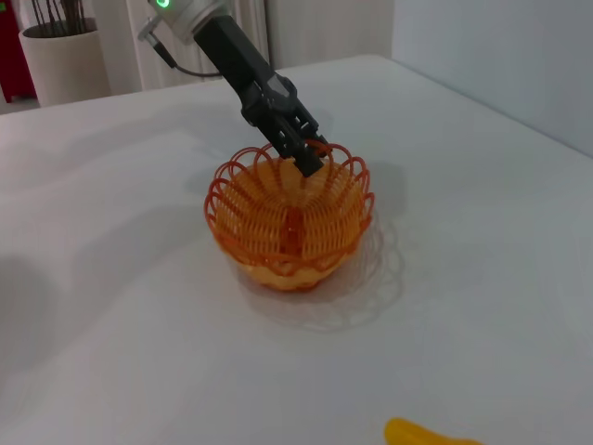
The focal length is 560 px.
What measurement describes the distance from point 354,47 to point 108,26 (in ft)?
2.775

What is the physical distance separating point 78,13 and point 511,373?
200.3 centimetres

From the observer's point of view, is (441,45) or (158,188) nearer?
(158,188)

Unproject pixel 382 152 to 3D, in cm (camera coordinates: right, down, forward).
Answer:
(8.8, -7.1, 57.1)

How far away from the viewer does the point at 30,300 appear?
1.312ft

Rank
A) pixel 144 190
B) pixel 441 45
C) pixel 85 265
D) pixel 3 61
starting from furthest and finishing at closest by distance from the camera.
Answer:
pixel 3 61 → pixel 441 45 → pixel 144 190 → pixel 85 265

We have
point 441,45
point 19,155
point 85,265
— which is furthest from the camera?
point 441,45

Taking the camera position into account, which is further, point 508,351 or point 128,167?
point 128,167

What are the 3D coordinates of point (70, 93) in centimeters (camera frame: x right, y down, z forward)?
(-68.6, -39.2, 172.8)

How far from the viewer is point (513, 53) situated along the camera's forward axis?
1.986 feet

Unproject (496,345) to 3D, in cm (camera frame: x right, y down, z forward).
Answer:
(11.9, 7.3, 33.6)

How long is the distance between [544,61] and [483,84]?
0.098 m

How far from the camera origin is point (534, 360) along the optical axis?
323 mm

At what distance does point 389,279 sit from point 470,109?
0.342 meters

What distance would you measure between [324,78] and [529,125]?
0.971 ft

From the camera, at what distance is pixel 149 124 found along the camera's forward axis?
677mm

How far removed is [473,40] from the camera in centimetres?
66.0

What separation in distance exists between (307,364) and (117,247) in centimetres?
20.2

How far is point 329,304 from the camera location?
0.376 meters

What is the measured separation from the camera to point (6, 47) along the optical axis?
91.10 inches

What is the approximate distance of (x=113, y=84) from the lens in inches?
69.69

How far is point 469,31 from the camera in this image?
66.5cm

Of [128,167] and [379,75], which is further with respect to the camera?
[379,75]
